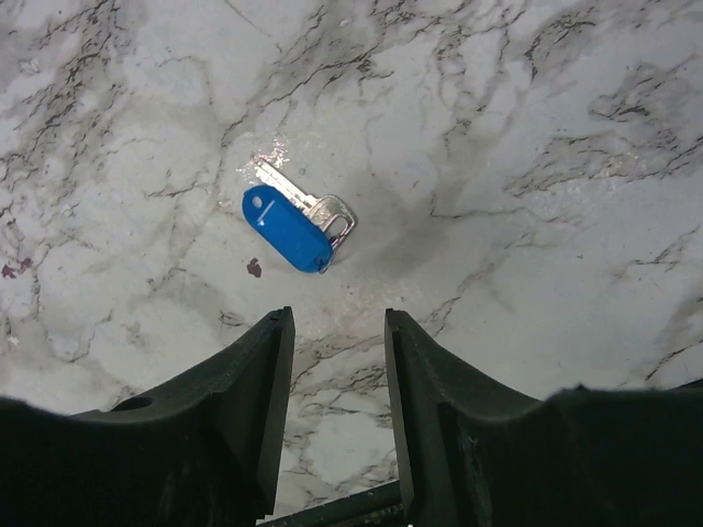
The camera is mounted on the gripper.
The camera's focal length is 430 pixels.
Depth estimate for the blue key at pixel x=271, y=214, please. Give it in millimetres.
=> That's 197 mm.
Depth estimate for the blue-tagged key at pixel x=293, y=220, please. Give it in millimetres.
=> That's 194 mm.
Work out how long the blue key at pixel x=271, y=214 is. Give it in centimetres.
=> close to 5.0 cm
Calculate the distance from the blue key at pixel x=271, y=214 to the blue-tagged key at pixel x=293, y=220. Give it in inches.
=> roughly 0.4 in
